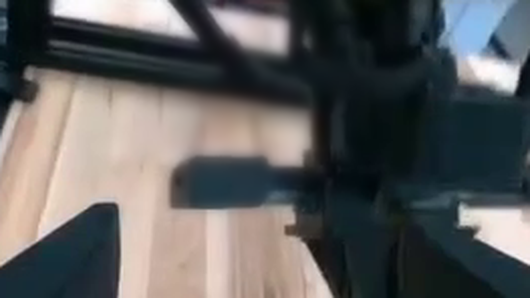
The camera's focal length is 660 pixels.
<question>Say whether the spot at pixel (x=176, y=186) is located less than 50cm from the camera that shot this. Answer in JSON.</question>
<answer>{"result": true}</answer>
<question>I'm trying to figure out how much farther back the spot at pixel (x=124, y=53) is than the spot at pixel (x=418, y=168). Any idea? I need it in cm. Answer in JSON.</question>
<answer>{"result_cm": 40.6}</answer>
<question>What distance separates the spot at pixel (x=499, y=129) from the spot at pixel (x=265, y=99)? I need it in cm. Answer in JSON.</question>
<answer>{"result_cm": 44.8}</answer>
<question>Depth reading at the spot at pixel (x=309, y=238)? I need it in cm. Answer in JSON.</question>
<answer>{"result_cm": 28.9}</answer>
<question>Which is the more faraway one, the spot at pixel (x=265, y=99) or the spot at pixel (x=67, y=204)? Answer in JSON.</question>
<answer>{"result": "spot at pixel (x=265, y=99)"}</answer>
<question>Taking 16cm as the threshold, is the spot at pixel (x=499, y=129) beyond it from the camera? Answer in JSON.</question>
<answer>{"result": true}</answer>
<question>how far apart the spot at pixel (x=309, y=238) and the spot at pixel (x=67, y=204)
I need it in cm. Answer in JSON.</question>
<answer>{"result_cm": 28.7}</answer>
